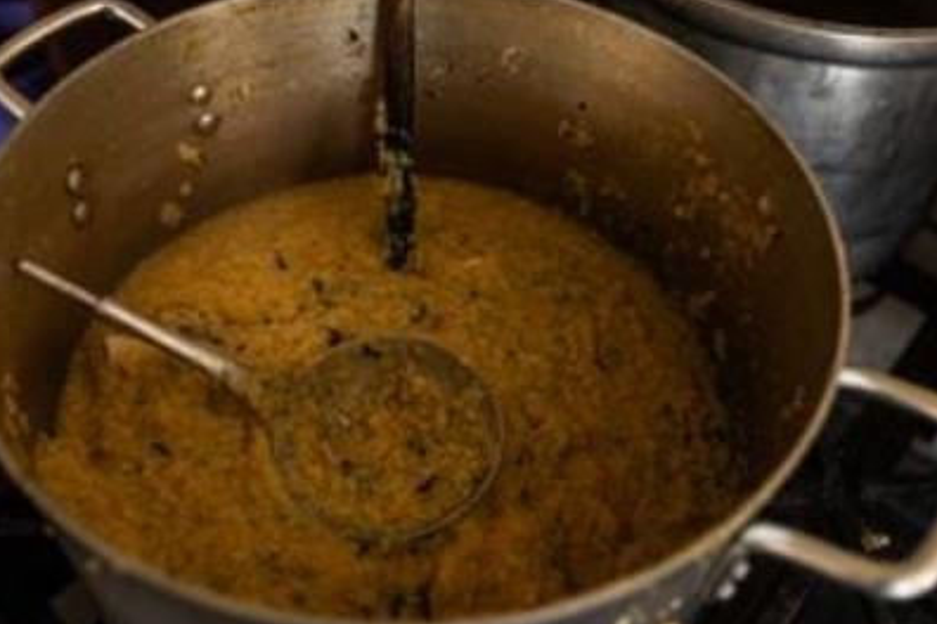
- I'd like to know the width of the metal ladle near (x=353, y=421).
- roughly 5 in
- length the cooked food in pot near (x=467, y=296) please
- Looks like 19 in.
